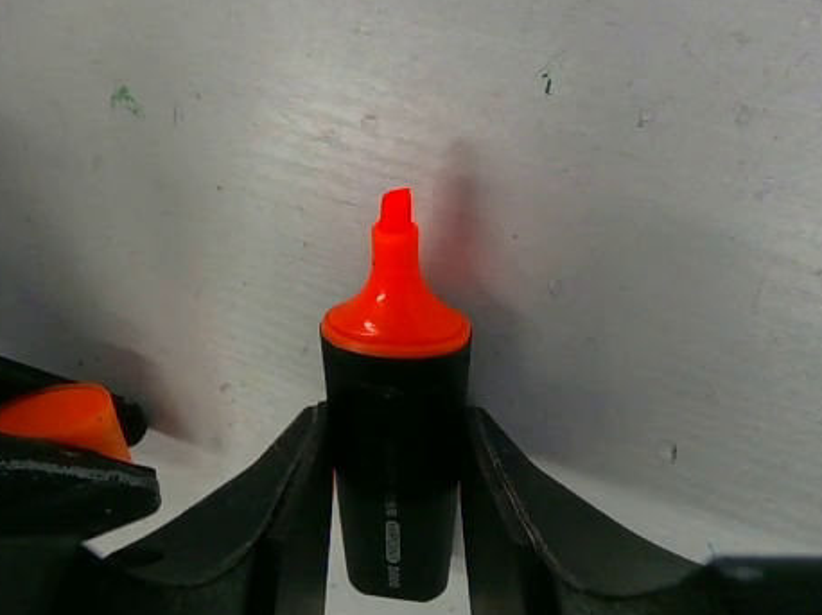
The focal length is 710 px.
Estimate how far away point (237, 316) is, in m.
0.158
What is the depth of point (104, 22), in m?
0.138
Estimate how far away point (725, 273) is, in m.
0.120
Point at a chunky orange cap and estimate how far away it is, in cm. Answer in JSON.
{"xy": [72, 415], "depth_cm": 15.6}
